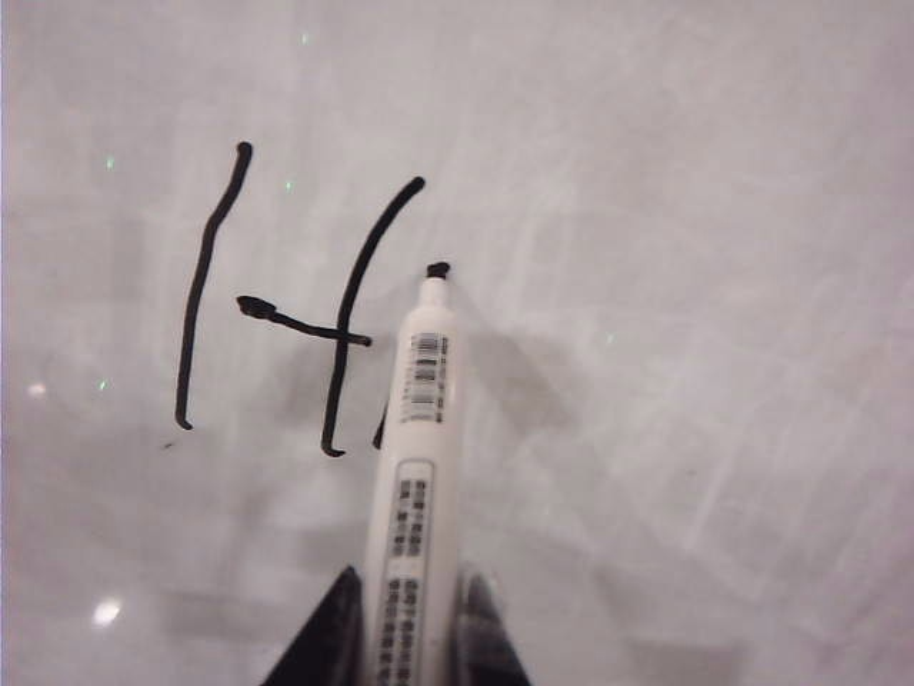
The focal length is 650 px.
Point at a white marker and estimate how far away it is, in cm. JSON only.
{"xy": [414, 556], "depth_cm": 9.5}
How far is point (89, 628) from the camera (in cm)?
22.9
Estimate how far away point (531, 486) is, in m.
0.182
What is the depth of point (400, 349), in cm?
13.5
